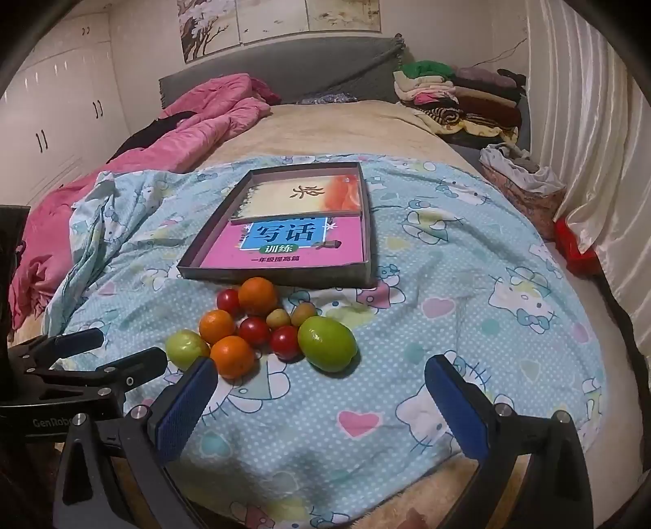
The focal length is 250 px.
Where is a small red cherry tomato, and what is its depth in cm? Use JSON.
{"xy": [254, 329], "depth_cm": 22.8}
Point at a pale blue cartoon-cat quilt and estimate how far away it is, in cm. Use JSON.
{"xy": [292, 445], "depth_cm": 16.5}
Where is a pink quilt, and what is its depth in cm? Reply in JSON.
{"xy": [229, 103], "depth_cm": 118.1}
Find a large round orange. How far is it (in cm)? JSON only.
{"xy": [234, 357], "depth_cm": 20.3}
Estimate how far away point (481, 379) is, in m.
0.187
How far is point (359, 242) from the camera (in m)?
0.308
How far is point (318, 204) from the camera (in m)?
0.366
